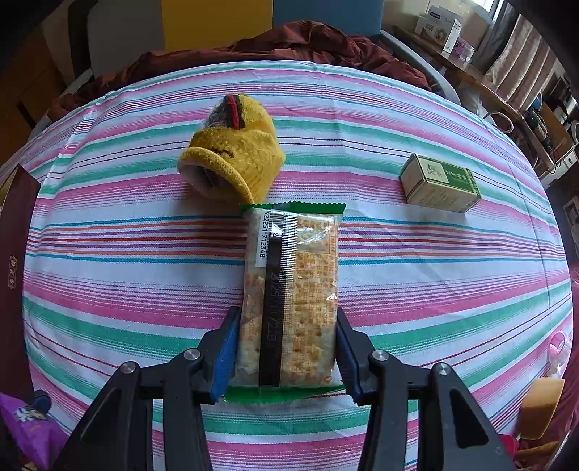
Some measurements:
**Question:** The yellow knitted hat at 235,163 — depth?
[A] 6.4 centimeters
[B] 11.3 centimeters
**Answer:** B

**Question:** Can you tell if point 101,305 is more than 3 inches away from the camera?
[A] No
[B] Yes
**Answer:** B

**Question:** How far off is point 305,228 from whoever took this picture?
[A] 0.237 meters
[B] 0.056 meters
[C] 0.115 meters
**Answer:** C

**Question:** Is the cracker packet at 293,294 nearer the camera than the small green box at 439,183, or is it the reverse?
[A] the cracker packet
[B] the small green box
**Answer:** A

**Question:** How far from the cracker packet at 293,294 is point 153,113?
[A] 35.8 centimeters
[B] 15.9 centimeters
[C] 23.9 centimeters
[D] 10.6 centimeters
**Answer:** C

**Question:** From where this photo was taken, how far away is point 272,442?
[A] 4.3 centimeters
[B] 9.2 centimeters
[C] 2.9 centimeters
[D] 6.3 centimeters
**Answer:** B

